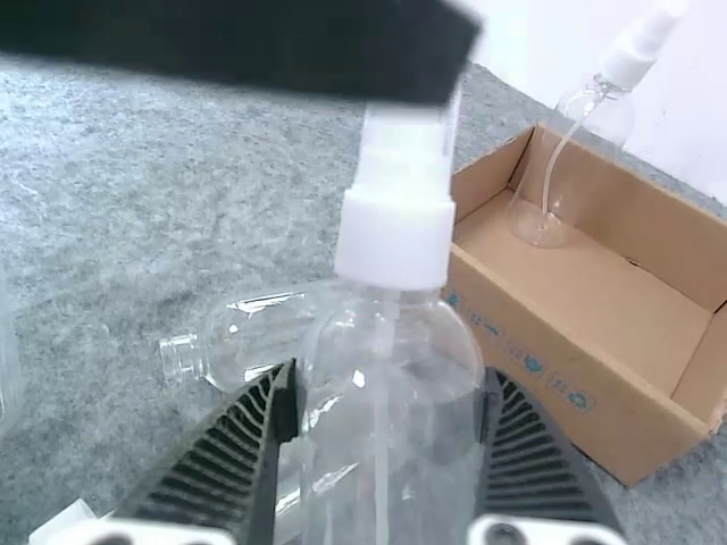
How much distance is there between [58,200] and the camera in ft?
1.041

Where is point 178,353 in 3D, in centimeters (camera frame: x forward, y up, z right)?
(25.8, -4.0, -9.8)

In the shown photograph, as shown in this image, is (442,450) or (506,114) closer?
(442,450)

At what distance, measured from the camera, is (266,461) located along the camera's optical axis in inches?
4.13

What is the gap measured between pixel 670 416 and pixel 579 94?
0.656 feet

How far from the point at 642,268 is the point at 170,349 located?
1.069ft

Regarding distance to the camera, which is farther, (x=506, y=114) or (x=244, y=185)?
(x=506, y=114)

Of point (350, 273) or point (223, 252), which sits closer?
point (350, 273)

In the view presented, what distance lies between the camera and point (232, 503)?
0.090 m

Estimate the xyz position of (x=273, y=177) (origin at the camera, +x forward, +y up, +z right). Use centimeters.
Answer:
(37.4, 7.0, -7.4)

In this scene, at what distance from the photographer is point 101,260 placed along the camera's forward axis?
288 mm

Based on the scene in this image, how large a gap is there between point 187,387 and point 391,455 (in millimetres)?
160

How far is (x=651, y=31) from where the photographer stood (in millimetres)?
267

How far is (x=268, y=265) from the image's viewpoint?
31.5 cm

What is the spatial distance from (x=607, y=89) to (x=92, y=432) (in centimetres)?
32.4

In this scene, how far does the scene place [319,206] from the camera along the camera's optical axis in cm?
36.1

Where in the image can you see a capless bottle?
[227, 336]

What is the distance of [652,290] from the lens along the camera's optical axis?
36.5 cm
